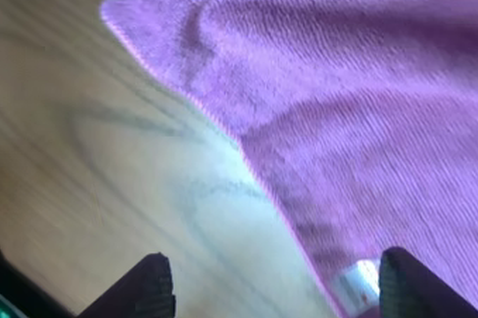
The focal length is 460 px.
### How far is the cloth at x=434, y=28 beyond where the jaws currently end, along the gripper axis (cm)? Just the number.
10.3

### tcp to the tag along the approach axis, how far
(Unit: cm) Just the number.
10.0

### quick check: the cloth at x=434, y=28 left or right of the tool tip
right

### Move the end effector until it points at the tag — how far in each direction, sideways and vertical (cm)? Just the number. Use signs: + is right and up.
4.3, -10.0

